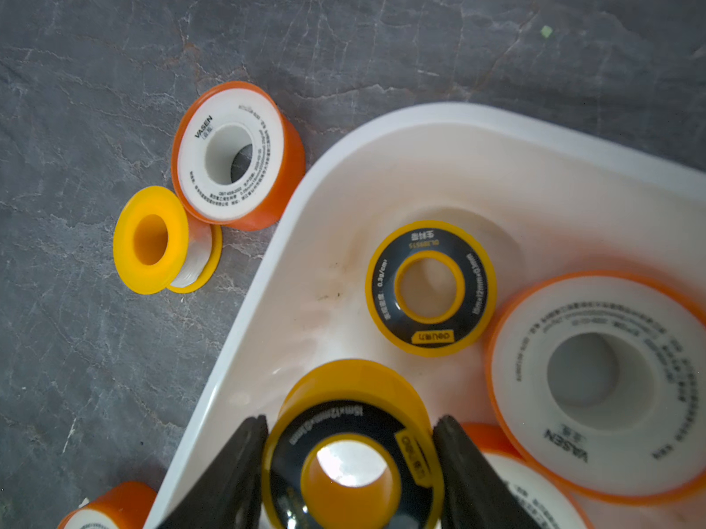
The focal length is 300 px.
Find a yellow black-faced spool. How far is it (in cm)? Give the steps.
Location: (352, 401)
Edge pixels: (266, 444), (433, 444)
Apparent size = 433 - 266 = 167 px
Actual size ≈ 4.6 cm
Depth = focal length * actual size / apparent size = 300 * 4.6 / 167 = 8.3 cm
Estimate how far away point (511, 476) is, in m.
0.108
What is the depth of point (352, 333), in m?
0.152
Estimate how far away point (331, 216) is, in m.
0.109
